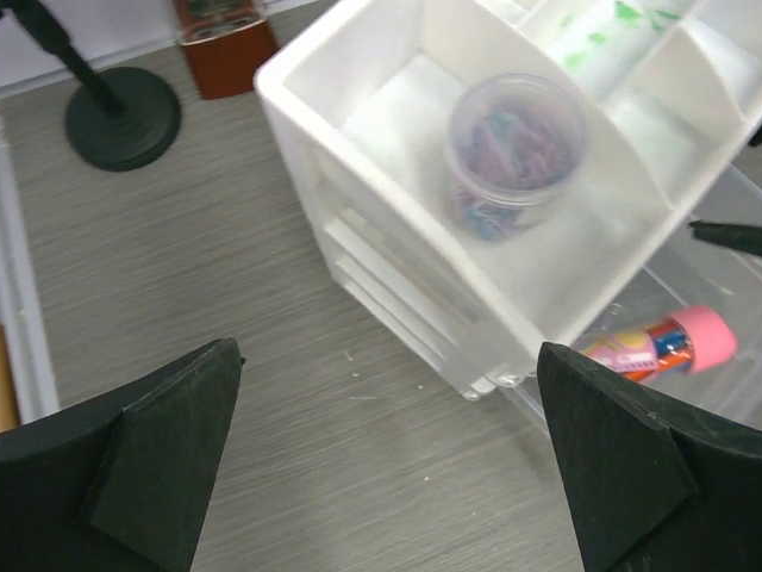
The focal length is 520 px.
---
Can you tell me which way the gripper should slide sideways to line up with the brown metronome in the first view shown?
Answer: left
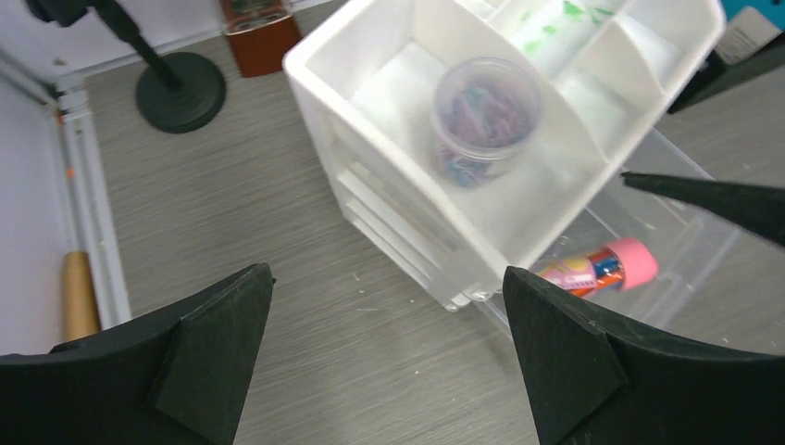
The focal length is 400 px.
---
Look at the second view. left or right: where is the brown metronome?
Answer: left
